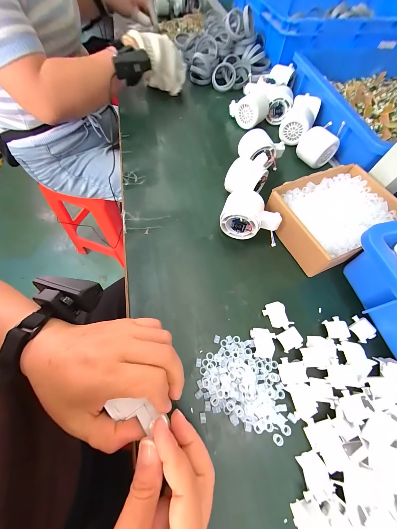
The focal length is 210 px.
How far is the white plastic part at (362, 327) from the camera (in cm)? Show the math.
Edge pixels: (353, 316), (371, 339)
Physical span ≈ 3.7 cm
Apparent span = √((371 - 353)² + (339 - 316)²) = 29 px
Depth = focal length · physical span / apparent span = 210 · 3.7 / 29 = 26.8 cm
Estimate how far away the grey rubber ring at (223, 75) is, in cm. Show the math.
Edge pixels: (223, 61), (223, 92)
Physical span ≈ 8.1 cm
Apparent span = 92 - 61 = 31 px
Depth = focal length · physical span / apparent span = 210 · 8.1 / 31 = 54.9 cm
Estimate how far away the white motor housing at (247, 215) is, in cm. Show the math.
Edge pixels: (219, 218), (281, 218)
Physical span ≈ 9.4 cm
Apparent span = 281 - 219 = 62 px
Depth = focal length · physical span / apparent span = 210 · 9.4 / 62 = 31.8 cm
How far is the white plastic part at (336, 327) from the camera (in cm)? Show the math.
Edge pixels: (333, 317), (344, 340)
Physical span ≈ 3.3 cm
Apparent span = √((344 - 333)² + (340 - 317)²) = 25 px
Depth = focal length · physical span / apparent span = 210 · 3.3 / 25 = 27.7 cm
